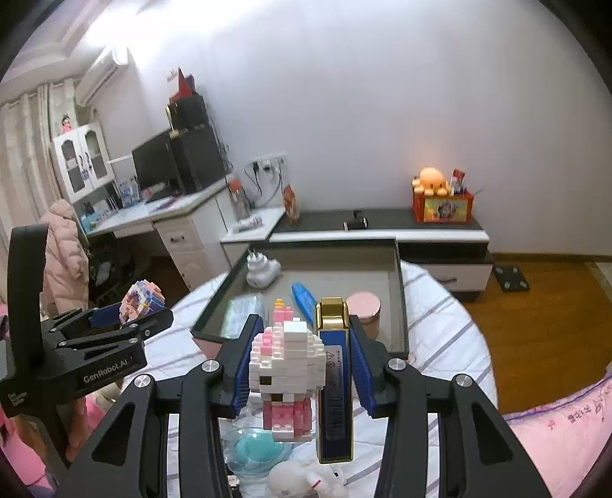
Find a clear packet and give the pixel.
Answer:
[244,310]

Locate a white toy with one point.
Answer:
(301,480)

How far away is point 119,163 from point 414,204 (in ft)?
8.192

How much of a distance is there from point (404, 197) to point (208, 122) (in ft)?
4.190

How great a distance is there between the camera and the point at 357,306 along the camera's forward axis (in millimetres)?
276

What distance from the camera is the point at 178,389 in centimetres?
6.6

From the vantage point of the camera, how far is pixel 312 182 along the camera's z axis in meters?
1.366

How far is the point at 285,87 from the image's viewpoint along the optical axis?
3.443 ft

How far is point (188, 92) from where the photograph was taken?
972 mm

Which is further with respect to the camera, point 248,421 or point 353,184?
point 353,184

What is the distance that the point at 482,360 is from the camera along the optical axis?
0.709 ft

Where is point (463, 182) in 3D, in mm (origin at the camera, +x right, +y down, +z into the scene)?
(963, -472, 1102)

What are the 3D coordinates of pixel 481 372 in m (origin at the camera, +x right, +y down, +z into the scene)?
(0.221, 0.135, 0.204)

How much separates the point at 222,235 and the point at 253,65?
1.052 metres

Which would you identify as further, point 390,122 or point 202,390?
point 390,122

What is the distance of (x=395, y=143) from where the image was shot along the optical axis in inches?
43.59

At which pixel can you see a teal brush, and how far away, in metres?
[254, 448], 0.179 metres

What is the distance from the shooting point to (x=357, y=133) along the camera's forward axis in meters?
1.134

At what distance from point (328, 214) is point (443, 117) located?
0.908 m

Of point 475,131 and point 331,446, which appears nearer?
point 331,446
